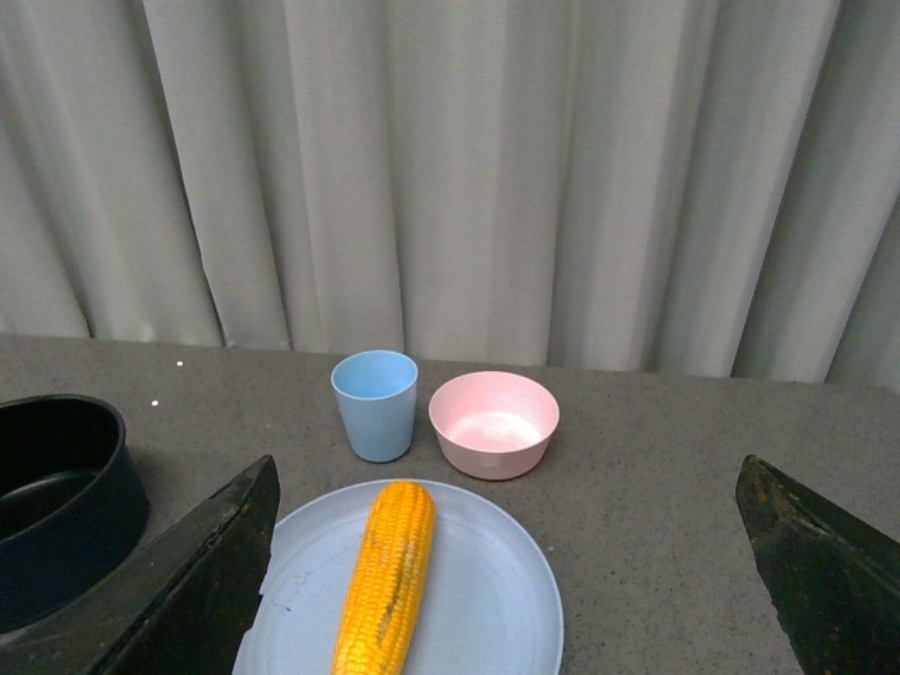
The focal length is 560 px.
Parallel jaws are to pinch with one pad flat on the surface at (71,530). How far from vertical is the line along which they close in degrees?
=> 84
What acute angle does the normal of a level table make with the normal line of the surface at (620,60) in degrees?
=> 89
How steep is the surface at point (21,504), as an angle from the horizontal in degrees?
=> 6
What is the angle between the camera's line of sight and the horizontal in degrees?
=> 30
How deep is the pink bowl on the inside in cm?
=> 4.1
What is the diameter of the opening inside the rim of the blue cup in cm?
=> 7.0
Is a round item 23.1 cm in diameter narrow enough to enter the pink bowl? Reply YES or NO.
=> NO.
